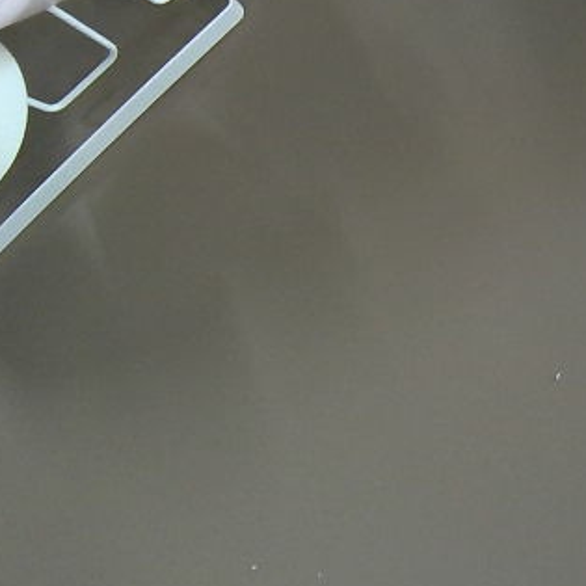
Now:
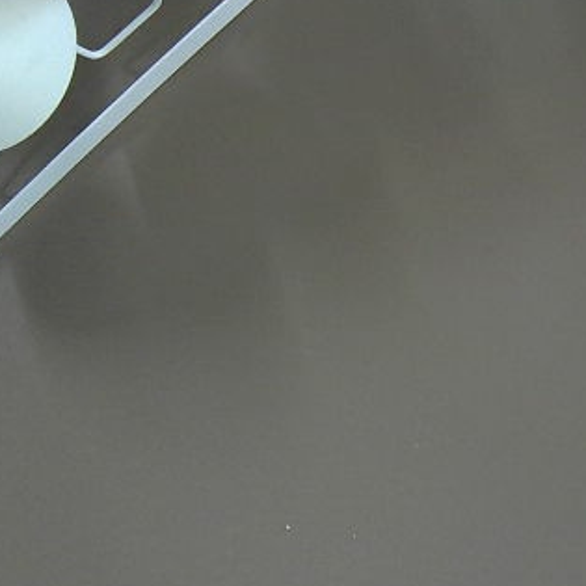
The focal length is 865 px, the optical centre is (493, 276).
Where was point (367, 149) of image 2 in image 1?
[323, 195]
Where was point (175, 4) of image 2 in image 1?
[131, 57]
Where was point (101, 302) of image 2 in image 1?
[65, 351]
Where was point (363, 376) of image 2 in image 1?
[324, 419]
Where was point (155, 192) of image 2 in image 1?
[116, 241]
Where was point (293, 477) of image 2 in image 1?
[256, 520]
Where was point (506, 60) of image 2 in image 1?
[458, 104]
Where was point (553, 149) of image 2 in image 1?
[505, 191]
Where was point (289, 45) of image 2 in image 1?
[245, 94]
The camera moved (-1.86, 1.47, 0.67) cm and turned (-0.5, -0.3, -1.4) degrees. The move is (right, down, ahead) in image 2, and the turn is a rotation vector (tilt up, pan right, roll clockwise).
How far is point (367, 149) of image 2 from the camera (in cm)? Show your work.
Same point in image 1: (323, 195)
Lens distortion: small
Corrected for the turn = (323, 195) rotated by (0.5, 0.3, 1.4) degrees = (330, 183)
Shift in x = 330 - 367 = -37 px
Pixels from centre = 330 - 493 = -163 px
Depth = (focal length · move right - pixels from centre · move ahead) / shift = (865 · (-1.86) - (-163) · 0.67) / (-37) = (-1608.9 - (-109.21)) / (-37) = -1499.69 / (-37) = 40.5 cm
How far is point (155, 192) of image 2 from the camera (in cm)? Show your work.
Same point in image 1: (116, 241)
Lens distortion: small
Corrected for the turn = (116, 241) rotated by (0.5, 0.3, 1.4) degrees = (122, 224)
Shift in x = 122 - 155 = -33 px
Pixels from centre = 122 - 493 = -371 px
Depth = (focal length · move right - pixels from centre · move ahead) / shift = (865 · (-1.86) - (-371) · 0.67) / (-33) = (-1608.9 - (-248.57)) / (-33) = -1360.33 / (-33) = 41.2 cm
